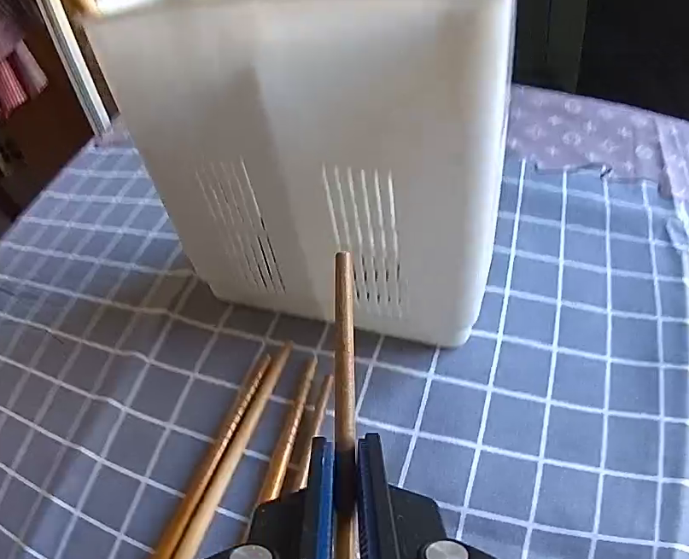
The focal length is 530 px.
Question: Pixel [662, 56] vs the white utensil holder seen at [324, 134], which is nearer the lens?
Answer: The white utensil holder seen at [324, 134].

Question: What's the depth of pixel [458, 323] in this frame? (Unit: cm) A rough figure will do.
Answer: 21 centimeters.

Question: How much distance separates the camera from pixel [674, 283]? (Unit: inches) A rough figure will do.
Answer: 9 inches.

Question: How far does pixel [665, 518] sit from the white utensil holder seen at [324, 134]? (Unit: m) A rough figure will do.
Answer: 0.19 meters.

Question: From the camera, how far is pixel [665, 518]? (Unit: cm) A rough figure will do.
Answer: 16 centimeters.

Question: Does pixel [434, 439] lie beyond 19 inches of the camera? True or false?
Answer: False.

